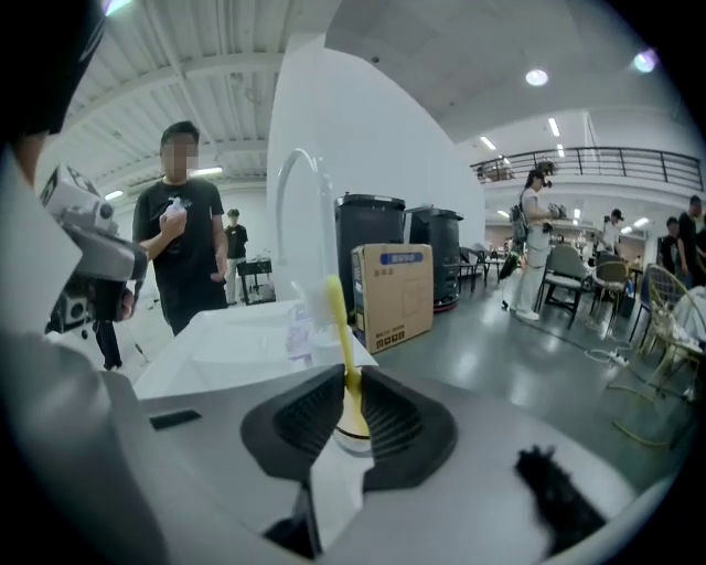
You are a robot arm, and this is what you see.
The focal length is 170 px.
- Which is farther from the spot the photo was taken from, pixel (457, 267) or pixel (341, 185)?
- pixel (457, 267)
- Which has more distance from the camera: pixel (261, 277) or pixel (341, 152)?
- pixel (261, 277)
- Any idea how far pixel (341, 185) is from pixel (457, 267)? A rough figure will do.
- 1461 mm
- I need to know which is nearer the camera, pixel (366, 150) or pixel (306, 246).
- pixel (306, 246)
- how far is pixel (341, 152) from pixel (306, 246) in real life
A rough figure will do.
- 941 mm
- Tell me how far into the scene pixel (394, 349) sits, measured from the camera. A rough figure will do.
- 1090 mm
